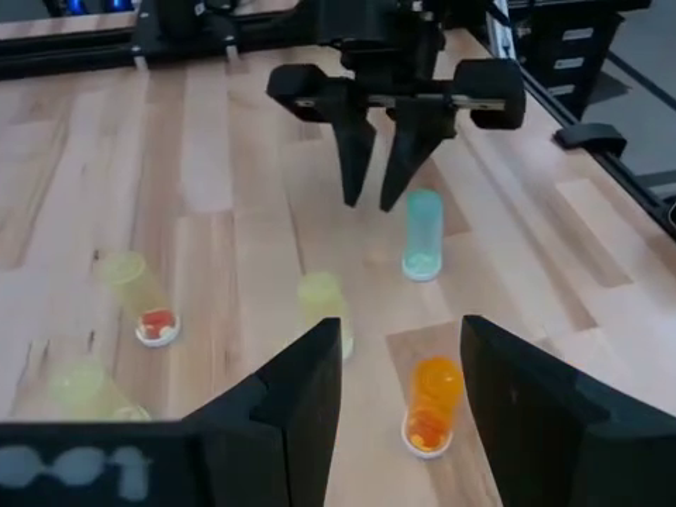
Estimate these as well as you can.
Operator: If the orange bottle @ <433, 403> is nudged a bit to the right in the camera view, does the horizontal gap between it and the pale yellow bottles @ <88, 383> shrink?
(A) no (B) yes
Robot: (A) no
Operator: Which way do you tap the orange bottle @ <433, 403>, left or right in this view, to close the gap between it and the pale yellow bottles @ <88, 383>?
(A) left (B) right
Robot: (A) left
